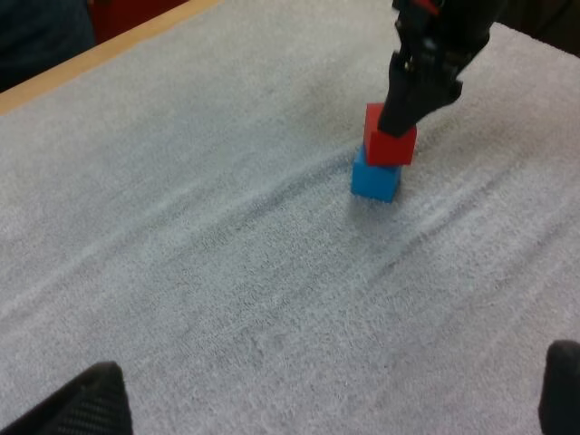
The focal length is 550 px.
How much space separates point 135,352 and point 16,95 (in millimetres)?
377

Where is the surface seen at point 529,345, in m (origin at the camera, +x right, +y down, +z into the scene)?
(0.167, 0.087, 0.407)

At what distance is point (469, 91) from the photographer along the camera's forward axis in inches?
23.75

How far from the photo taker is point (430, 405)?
1.252 ft

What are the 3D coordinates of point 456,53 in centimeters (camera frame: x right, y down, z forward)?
(10.3, -11.7, 37.1)

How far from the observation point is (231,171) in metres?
0.535

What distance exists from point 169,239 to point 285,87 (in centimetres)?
24.0

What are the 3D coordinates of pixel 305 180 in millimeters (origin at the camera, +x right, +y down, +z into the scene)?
(4, -44, 524)

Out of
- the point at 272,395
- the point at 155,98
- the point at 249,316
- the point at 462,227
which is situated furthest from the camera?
the point at 155,98

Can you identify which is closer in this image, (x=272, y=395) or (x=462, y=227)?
(x=272, y=395)

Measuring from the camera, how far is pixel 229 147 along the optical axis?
56.0 cm

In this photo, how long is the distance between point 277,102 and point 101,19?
0.466 metres

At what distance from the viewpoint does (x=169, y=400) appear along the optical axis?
0.390 metres

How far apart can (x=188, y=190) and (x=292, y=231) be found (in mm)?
111

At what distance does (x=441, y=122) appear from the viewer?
572mm

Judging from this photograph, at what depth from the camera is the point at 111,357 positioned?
1.348ft

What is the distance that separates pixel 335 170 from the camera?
53.3 cm

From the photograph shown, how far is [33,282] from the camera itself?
0.456m

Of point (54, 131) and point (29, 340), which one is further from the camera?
point (54, 131)

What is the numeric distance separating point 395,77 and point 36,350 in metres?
0.333

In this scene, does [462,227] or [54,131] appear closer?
[462,227]

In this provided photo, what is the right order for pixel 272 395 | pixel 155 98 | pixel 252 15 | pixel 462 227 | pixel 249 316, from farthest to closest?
pixel 252 15 → pixel 155 98 → pixel 462 227 → pixel 249 316 → pixel 272 395

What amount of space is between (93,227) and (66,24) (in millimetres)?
375
